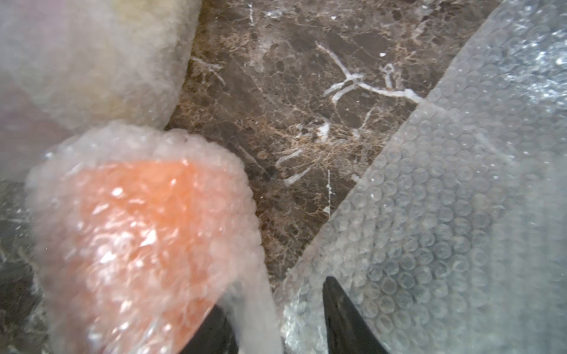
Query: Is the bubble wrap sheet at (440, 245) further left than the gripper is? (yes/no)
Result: No.
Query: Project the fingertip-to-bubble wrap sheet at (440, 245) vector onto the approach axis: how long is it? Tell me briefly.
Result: 34 mm in the pointing direction.
